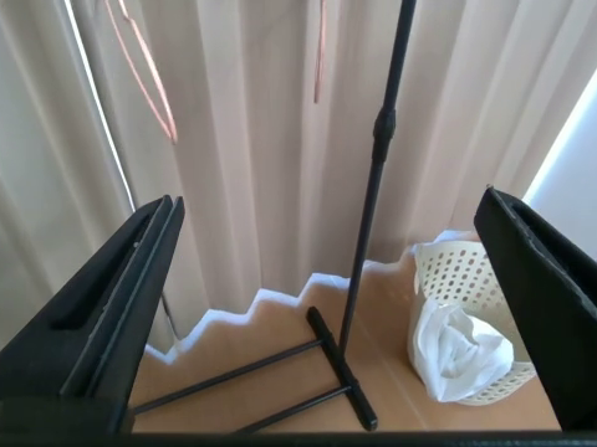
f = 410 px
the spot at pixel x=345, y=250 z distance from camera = 1.37 m
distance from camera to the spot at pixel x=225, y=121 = 0.86 m
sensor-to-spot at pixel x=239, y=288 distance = 1.22 m
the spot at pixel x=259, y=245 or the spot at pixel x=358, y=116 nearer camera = the spot at pixel x=358, y=116
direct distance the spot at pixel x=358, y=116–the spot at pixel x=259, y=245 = 0.48 m
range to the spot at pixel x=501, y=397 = 1.10 m
